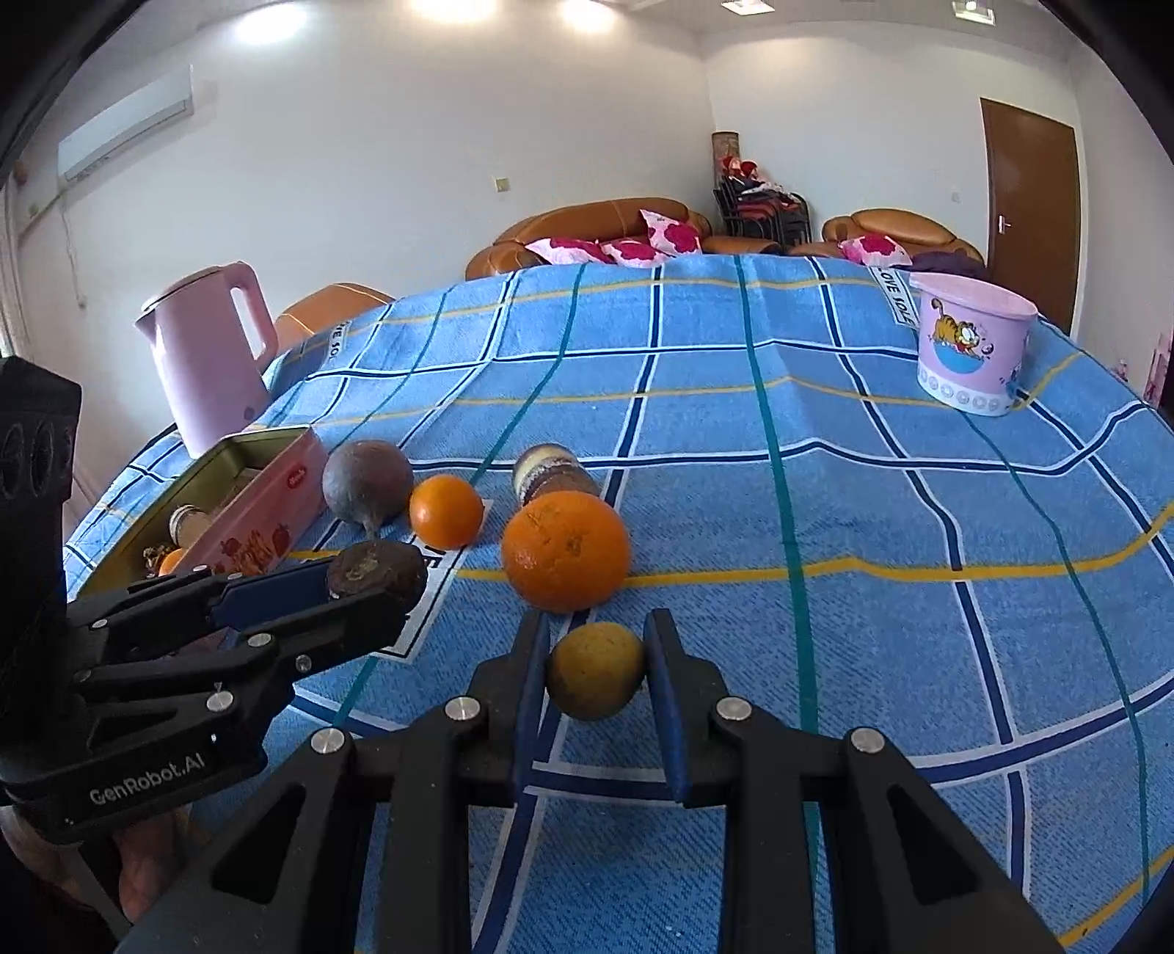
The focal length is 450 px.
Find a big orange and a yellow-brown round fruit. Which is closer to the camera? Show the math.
Big orange: at (564, 548), depth ≈ 14.7 cm
Yellow-brown round fruit: at (596, 664), depth ≈ 10.4 cm
Depths: 10.4 < 14.7
Answer: yellow-brown round fruit
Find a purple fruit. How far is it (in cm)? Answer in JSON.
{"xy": [368, 478], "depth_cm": 20.1}
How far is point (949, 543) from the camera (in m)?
0.147
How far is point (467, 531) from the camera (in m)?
0.194
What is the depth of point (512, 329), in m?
0.395
